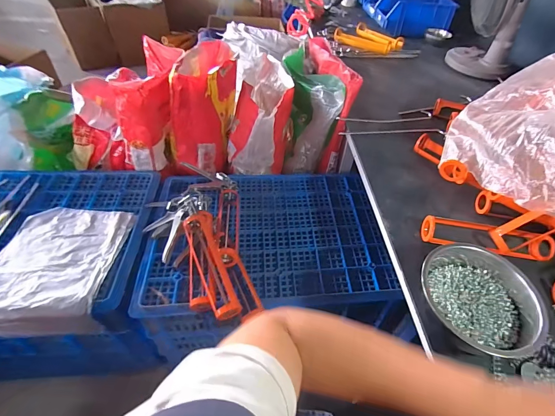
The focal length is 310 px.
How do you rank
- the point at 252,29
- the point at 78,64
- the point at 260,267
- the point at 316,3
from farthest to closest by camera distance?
the point at 78,64 → the point at 316,3 → the point at 252,29 → the point at 260,267

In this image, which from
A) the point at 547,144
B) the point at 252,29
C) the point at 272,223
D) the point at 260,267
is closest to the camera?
the point at 547,144

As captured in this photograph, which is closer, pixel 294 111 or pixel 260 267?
pixel 260 267

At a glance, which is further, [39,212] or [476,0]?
[476,0]

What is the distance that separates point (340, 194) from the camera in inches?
38.01

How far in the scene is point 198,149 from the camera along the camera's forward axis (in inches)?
40.22

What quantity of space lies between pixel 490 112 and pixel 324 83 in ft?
1.643

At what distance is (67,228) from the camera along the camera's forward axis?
85.7cm

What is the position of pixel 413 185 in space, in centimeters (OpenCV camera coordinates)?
(33.0, -5.4, 72.1)

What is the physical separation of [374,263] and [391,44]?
3.151 feet

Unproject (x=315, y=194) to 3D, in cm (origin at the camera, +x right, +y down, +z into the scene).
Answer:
(12.1, -4.0, 96.0)

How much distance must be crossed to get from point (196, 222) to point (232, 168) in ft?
1.081

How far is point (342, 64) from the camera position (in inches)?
35.52

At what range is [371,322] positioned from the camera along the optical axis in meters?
0.813

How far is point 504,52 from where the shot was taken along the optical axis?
1102 millimetres

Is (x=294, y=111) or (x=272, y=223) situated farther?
(x=294, y=111)

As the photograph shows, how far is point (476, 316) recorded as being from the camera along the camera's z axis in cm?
48.2

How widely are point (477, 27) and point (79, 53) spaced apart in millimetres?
2426

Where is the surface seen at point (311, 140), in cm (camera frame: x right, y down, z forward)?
(11.6, -22.0, 101.7)

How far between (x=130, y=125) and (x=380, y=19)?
4.181 ft

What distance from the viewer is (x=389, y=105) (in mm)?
1251

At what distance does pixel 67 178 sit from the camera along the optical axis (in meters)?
0.990

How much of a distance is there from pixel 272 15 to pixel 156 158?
208.9 centimetres
